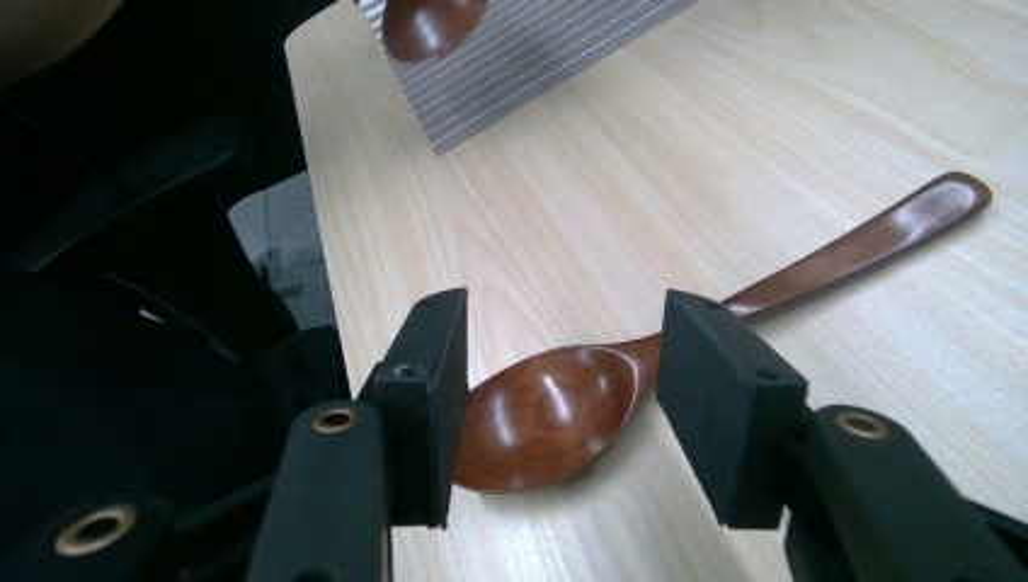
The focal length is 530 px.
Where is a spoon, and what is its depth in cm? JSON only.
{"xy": [425, 25], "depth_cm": 22.1}
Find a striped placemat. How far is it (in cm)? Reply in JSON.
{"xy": [541, 40], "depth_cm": 30.8}
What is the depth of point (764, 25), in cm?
24.2
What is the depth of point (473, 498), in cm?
16.9
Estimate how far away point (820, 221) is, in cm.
17.7
